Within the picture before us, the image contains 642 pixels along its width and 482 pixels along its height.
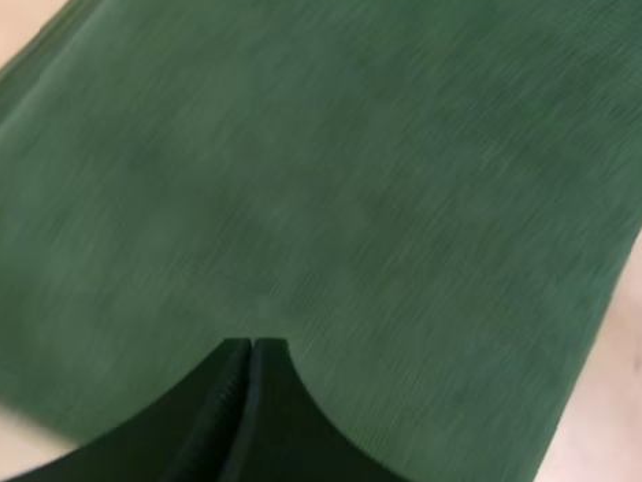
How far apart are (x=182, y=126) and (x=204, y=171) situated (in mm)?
16

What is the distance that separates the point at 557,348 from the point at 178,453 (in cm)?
12.5

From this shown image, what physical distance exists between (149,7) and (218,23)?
0.022m

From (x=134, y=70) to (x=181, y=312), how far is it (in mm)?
75

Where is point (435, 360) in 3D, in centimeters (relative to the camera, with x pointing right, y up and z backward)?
(3.2, -3.3, -15.0)

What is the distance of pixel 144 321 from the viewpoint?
0.468 ft

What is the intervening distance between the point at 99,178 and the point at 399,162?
0.087 m

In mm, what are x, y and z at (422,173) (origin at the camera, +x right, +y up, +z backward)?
(30, 20, -159)

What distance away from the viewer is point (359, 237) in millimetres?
153

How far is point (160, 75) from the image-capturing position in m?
0.158

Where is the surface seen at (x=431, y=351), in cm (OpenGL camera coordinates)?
(3.1, -3.1, -15.0)

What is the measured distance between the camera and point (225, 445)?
3.04 inches

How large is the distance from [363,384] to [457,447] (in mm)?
34

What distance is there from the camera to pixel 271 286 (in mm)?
149

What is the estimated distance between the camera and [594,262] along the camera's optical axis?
16.1 centimetres

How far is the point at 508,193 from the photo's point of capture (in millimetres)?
159

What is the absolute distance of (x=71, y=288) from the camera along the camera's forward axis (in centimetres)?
14.2

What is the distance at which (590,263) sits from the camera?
0.526ft
